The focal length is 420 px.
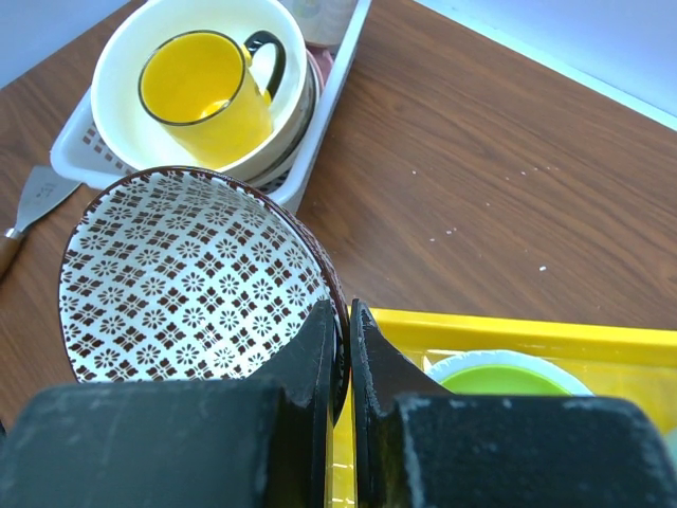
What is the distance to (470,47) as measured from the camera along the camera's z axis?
52.9 cm

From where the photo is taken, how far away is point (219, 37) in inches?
12.96

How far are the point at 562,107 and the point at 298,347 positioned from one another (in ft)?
1.621

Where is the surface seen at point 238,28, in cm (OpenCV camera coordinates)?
(-10.0, -21.4, 38.0)

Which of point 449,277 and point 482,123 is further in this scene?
point 482,123

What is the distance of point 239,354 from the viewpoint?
0.628 ft

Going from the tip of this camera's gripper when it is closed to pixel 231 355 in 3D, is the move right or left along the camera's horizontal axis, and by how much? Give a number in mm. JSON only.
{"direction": "left", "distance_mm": 52}

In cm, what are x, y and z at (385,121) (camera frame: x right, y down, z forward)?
(4.6, -16.7, 49.8)

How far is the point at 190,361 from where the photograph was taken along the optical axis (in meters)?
0.188

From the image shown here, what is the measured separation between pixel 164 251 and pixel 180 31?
304 millimetres

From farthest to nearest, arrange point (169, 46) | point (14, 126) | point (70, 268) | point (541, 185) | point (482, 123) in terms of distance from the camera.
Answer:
1. point (14, 126)
2. point (482, 123)
3. point (541, 185)
4. point (169, 46)
5. point (70, 268)

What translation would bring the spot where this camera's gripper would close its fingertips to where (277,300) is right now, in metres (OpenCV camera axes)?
(-0.029, -0.001, 0.034)

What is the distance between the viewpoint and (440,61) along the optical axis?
525 mm

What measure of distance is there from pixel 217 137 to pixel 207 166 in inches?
2.17

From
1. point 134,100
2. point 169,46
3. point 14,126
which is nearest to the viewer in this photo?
point 169,46

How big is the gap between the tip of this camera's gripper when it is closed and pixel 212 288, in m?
0.071

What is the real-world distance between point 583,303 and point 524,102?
247mm

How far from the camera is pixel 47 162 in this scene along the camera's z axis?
0.548 metres

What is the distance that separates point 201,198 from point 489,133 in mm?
402

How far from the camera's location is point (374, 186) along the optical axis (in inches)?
18.18

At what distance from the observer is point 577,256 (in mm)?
399

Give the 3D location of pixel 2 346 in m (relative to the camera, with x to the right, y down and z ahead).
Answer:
(-0.371, 0.093, 0.443)

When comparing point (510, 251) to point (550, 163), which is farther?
point (550, 163)

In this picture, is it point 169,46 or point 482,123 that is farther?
point 482,123

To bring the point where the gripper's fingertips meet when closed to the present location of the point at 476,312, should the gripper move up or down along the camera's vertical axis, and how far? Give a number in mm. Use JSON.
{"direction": "down", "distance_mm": 31}

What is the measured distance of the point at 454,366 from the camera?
333mm

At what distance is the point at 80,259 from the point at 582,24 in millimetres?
555
